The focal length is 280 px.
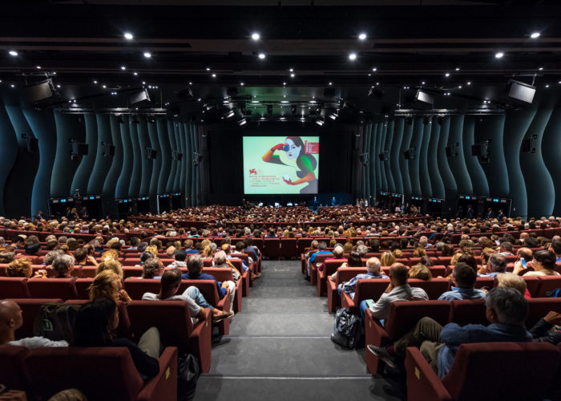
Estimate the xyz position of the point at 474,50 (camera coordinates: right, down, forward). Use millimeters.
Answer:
(5115, -3934, 7262)

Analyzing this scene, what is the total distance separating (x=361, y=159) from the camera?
2877 cm

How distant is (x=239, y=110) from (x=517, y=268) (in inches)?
787

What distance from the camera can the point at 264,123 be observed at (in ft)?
99.8

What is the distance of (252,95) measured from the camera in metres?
17.0

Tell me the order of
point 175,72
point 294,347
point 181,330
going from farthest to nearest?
point 175,72 > point 294,347 > point 181,330

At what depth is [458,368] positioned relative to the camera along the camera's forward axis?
178cm

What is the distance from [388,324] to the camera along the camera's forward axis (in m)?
2.71

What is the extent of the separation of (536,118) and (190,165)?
85.4ft

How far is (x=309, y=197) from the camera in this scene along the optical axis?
30781 millimetres

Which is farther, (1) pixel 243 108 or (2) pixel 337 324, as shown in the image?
(1) pixel 243 108

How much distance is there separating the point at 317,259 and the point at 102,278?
4.18 metres

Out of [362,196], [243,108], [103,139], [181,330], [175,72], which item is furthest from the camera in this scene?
[362,196]

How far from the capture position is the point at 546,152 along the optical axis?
13.3m

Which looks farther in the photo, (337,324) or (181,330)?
(337,324)

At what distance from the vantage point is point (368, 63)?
865 centimetres

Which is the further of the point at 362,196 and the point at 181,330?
the point at 362,196

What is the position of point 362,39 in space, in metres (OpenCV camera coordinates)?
(1.88, -3.68, 6.32)

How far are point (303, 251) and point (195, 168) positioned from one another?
23.4 m

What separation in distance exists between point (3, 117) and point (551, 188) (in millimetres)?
26018

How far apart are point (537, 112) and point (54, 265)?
1898 centimetres

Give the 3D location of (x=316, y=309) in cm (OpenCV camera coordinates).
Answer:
(63, 191, 485)

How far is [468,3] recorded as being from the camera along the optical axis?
5.87 metres
